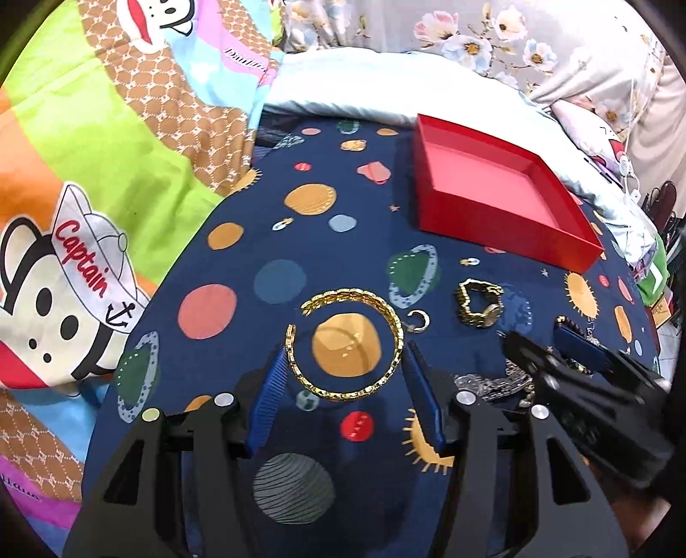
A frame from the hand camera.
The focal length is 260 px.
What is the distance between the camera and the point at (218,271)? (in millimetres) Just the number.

202

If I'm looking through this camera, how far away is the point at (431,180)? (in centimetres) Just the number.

21.3

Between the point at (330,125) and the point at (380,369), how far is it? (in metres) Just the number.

0.396

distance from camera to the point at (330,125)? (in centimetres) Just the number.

39.5

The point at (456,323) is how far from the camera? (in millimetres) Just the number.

192

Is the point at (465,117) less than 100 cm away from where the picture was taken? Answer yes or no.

yes

